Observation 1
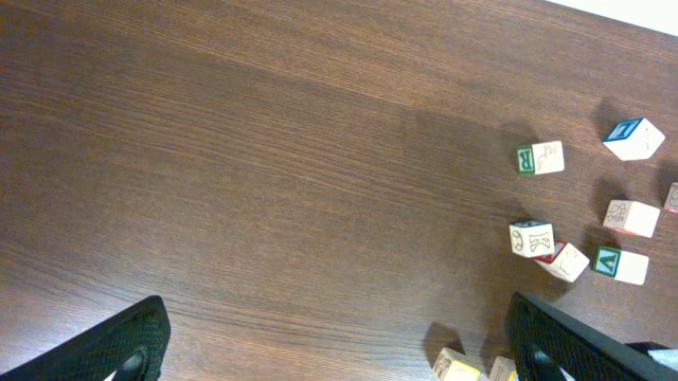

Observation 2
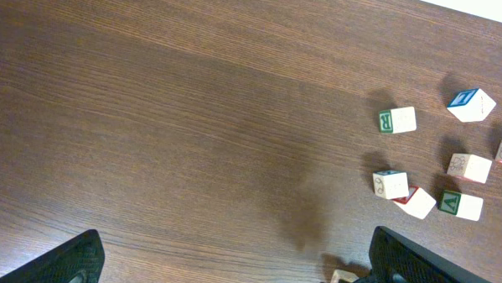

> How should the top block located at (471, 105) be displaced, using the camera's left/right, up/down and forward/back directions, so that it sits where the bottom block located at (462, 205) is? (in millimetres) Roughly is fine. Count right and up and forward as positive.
-9, -129, 4
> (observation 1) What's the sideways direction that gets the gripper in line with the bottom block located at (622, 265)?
right
